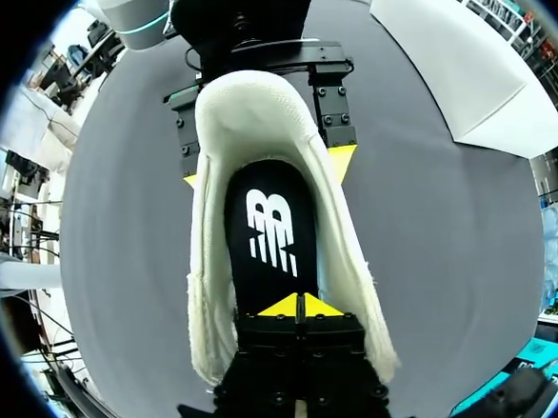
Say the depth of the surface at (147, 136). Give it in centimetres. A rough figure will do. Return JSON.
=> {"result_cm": 21}
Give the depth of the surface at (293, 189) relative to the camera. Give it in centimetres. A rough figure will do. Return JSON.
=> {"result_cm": 12}
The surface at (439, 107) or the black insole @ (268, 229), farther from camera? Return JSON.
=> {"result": "surface at (439, 107)"}
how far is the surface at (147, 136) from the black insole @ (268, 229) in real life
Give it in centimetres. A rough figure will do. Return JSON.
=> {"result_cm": 21}
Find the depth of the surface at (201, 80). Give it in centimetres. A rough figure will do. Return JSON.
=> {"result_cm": 11}
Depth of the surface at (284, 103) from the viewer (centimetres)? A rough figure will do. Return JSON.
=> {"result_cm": 7}
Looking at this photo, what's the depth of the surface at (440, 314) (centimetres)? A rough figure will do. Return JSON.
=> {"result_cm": 13}
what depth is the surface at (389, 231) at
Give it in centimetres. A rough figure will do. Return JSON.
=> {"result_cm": 16}
